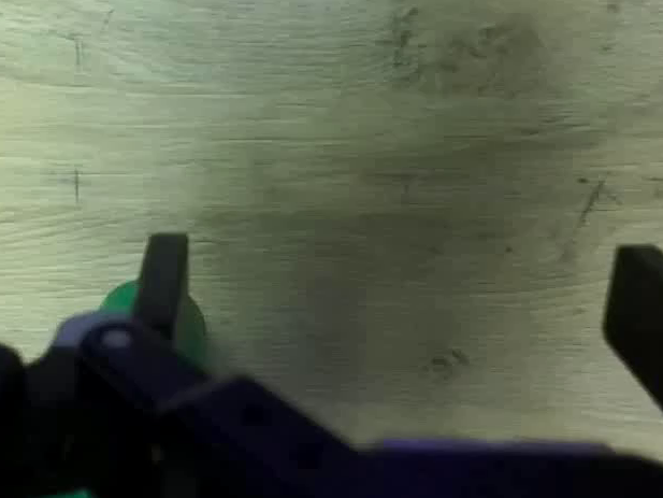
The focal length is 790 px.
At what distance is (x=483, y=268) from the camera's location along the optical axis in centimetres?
39.2

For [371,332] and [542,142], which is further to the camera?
[371,332]

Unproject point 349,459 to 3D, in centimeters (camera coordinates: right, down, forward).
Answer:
(0.2, 2.3, 8.8)

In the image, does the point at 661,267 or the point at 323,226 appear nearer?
the point at 661,267

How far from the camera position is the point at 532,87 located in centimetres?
35.7

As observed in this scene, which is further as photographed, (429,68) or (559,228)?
(559,228)

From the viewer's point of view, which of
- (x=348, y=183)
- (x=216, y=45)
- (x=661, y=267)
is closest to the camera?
(x=661, y=267)

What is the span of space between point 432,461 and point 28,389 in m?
0.06

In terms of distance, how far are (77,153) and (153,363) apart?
261mm

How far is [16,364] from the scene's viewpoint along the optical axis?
10.6 centimetres

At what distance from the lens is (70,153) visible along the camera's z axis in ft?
1.14

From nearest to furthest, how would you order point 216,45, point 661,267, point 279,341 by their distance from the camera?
point 661,267
point 216,45
point 279,341

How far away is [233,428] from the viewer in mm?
90

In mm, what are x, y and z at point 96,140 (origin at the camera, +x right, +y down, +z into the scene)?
(-107, -49, 346)

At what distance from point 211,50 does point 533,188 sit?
0.529 ft

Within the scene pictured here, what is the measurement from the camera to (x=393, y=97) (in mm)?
352

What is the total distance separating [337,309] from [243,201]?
0.07 metres

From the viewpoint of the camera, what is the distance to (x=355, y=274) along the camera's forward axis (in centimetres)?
38.6

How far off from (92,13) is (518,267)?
23.0 centimetres

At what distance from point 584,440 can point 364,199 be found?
18.0cm

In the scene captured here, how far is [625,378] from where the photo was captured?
1.395ft

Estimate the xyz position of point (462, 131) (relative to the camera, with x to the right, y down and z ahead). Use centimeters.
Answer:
(5.8, -5.3, 36.2)

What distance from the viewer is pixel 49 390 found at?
11.1 centimetres
